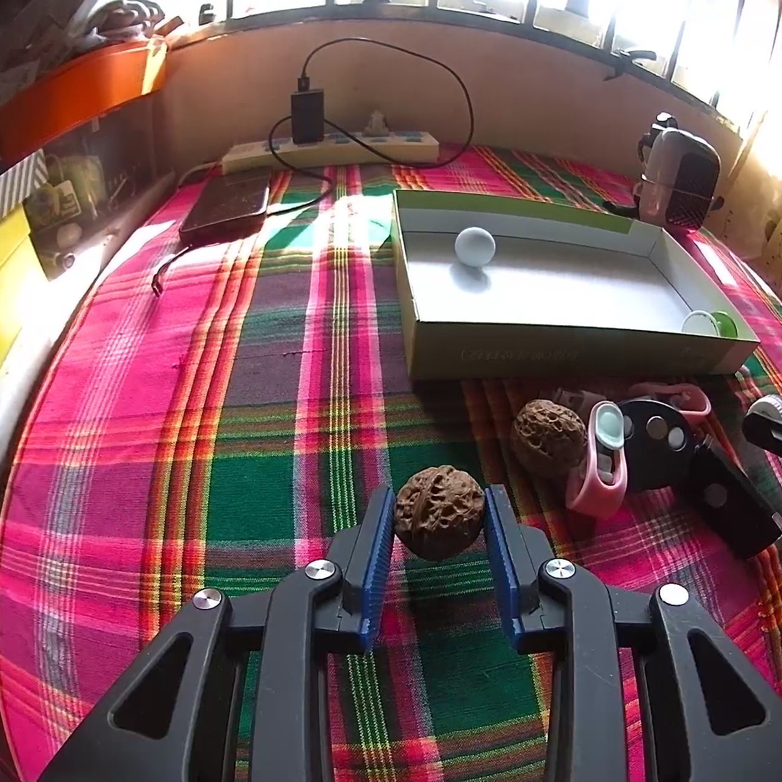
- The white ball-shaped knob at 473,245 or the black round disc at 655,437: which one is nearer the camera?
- That's the black round disc.
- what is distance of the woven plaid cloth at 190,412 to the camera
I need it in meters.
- 0.151 meters or so.
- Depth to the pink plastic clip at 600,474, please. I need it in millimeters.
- Around 137 millimeters.
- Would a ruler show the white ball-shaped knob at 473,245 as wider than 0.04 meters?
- No
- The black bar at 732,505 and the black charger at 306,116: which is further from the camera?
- My answer is the black charger.
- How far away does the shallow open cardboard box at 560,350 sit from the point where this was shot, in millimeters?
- Its depth is about 171 millimeters.
